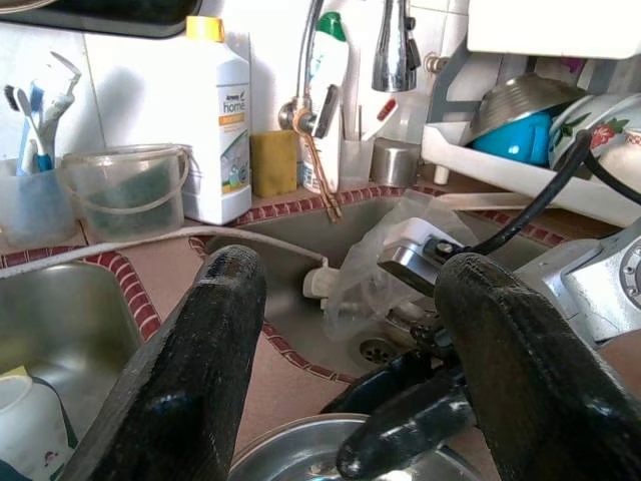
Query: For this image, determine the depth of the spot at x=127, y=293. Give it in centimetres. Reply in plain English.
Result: From the viewpoint of this photo, the spot at x=127, y=293 is 36.6 cm away.
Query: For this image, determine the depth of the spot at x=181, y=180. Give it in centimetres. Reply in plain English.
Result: From the viewpoint of this photo, the spot at x=181, y=180 is 43.6 cm away.
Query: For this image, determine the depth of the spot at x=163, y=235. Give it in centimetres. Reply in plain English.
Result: From the viewpoint of this photo, the spot at x=163, y=235 is 44.2 cm away.
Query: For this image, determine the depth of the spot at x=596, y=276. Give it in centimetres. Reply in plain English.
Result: From the viewpoint of this photo, the spot at x=596, y=276 is 21.0 cm away.
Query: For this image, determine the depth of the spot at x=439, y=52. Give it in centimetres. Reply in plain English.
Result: From the viewpoint of this photo, the spot at x=439, y=52 is 70.8 cm away.
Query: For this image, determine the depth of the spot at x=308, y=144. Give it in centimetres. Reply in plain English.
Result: From the viewpoint of this photo, the spot at x=308, y=144 is 59.2 cm away.
